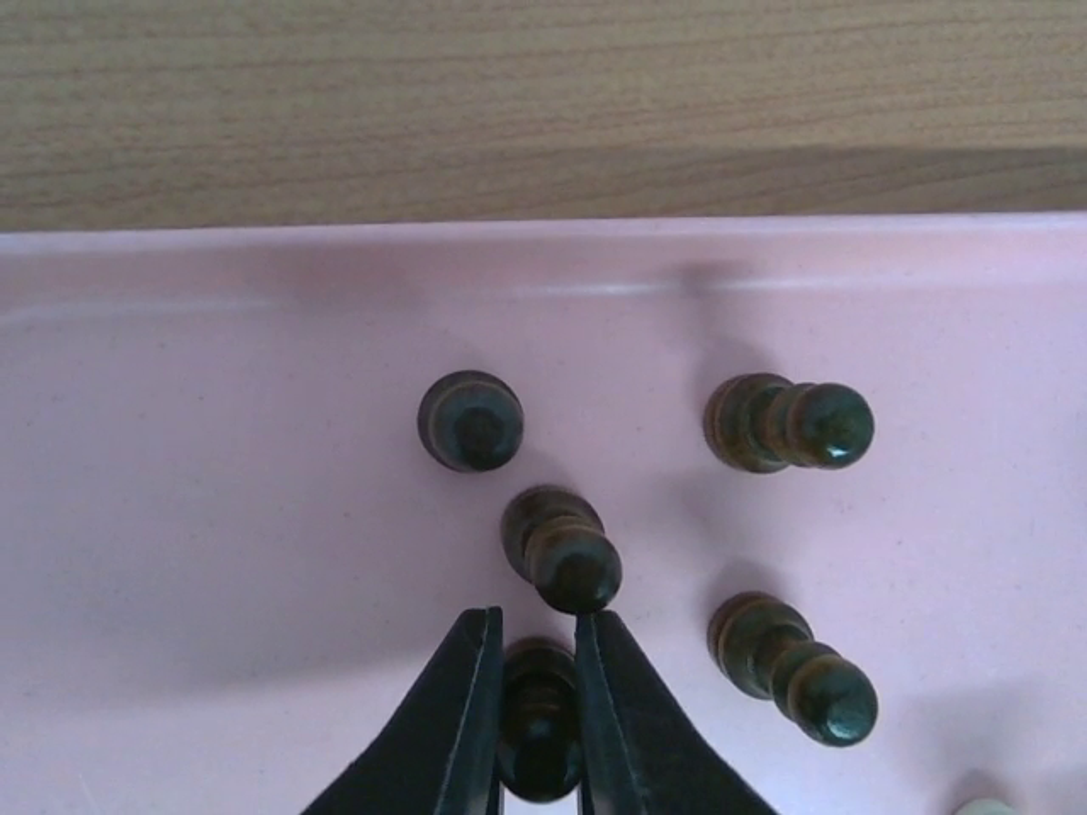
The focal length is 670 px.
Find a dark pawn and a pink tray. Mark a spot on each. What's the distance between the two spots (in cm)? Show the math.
Dark pawn: pixel (765, 649), depth ≈ 9.7 cm
Pink tray: pixel (240, 550), depth ≈ 9.8 cm
Offset across the image ≈ 7.9 cm
Depth offset = 9.8 - 9.7 = 0.1 cm
Distance = √(offset across the image² + depth offset²) = √(7.9² + 0.1²) = 7.9 cm
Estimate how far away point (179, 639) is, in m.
0.097
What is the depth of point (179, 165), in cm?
9.9
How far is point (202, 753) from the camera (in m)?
0.098
